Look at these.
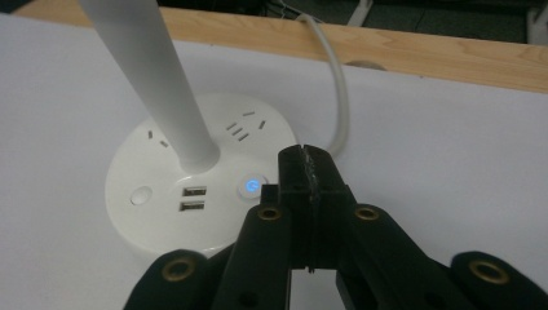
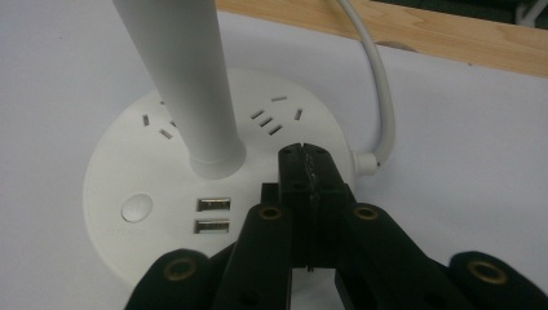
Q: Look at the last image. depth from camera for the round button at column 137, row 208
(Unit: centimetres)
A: 11.0
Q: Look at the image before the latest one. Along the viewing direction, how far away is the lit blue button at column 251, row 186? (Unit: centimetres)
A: 14.9
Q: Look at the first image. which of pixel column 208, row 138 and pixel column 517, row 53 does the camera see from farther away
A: pixel column 517, row 53
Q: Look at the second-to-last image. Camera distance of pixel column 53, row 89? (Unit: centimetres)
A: 27.3
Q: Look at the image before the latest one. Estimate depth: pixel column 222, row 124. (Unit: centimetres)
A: 17.9
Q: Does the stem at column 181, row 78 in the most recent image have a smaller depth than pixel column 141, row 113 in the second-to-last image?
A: yes
